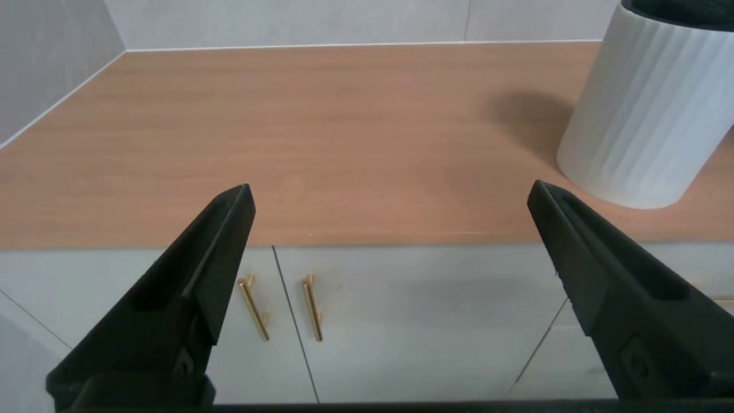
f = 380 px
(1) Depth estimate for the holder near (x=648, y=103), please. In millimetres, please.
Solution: 356
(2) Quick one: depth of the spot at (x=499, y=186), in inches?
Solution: 18.3
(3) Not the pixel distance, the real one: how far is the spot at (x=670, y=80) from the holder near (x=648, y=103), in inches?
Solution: 1.0
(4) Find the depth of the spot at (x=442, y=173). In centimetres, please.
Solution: 48.5
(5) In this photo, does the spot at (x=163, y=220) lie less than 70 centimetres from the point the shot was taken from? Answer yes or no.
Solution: Yes.
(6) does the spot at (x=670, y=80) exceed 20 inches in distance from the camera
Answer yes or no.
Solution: No.
